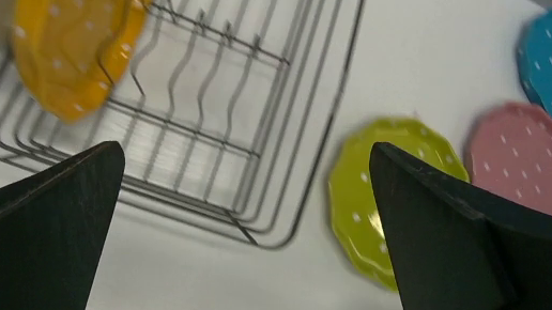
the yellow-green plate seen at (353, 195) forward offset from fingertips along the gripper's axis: 135mm
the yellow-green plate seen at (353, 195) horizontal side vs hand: right
